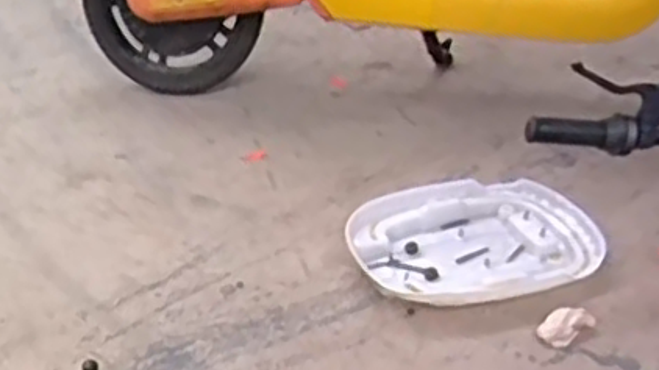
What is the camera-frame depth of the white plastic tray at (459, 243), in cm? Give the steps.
Edge pixels: (352, 258), (597, 225)
Real span across the line of sight ≈ 38.1 cm
Span in pixels = √((597 − 352)² + (258 − 225)²) = 247 px
Focal length ≈ 880 px
Depth = focal length × real span / span in pixels = 880 × 38.1 / 247 = 135.7 cm
